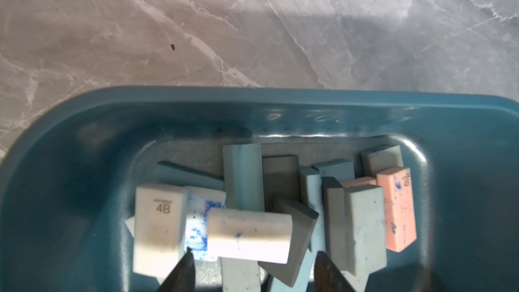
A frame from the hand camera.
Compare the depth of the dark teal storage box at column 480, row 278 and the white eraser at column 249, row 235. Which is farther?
dark teal storage box
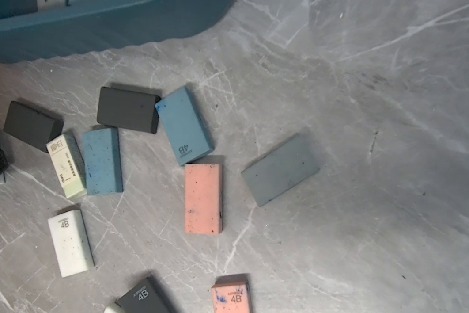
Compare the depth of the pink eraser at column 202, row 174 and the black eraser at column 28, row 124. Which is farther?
black eraser
